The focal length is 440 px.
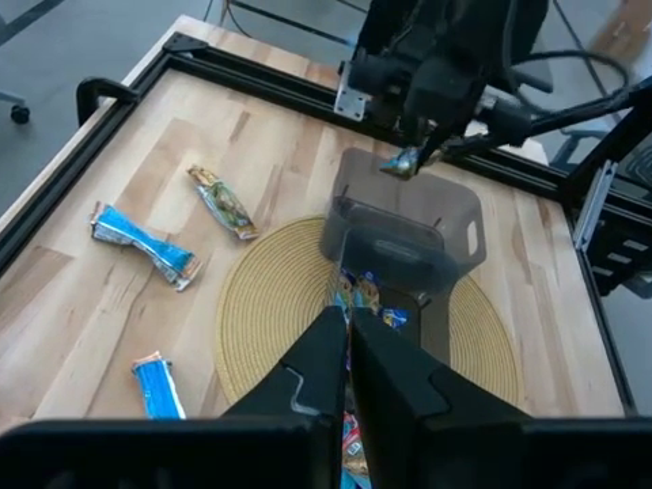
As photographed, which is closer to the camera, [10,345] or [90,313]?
[10,345]

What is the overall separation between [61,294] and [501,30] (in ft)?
1.518

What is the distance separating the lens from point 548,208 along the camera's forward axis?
783 mm

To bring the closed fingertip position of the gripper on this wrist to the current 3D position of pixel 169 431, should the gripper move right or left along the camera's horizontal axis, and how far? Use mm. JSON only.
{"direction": "left", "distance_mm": 18}

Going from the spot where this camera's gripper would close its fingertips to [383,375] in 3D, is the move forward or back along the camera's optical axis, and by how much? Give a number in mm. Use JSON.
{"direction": "back", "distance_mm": 37}

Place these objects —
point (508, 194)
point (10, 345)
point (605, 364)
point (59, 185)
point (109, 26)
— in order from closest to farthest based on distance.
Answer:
point (10, 345) → point (59, 185) → point (605, 364) → point (508, 194) → point (109, 26)

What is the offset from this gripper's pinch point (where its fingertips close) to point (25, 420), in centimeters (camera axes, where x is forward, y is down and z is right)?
(24.5, 12.8, -25.9)

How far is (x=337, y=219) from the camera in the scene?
1.660 ft

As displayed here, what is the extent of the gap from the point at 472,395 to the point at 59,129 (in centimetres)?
194.8

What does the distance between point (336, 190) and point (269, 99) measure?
26.0cm

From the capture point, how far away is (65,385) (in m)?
0.377

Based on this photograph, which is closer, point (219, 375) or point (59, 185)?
point (219, 375)

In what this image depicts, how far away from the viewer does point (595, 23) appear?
4323mm

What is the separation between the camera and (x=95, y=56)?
1.968 metres

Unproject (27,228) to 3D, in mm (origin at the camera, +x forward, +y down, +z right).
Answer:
(446, -17, -314)

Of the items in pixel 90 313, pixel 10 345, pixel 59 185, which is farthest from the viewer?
pixel 59 185

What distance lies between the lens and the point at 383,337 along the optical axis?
0.086m

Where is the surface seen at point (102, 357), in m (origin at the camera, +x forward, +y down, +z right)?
(0.401, 0.107, -0.210)

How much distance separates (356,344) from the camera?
89 mm

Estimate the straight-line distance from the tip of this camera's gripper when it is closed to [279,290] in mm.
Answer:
405

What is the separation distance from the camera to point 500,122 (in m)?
0.432

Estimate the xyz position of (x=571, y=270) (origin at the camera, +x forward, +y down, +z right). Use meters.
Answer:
(0.695, 0.041, 0.380)

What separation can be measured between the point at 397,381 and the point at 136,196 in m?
0.529

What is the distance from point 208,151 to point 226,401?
35.4cm

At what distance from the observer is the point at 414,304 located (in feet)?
1.794

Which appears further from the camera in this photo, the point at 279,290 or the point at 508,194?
the point at 508,194

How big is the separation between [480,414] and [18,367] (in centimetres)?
43.9
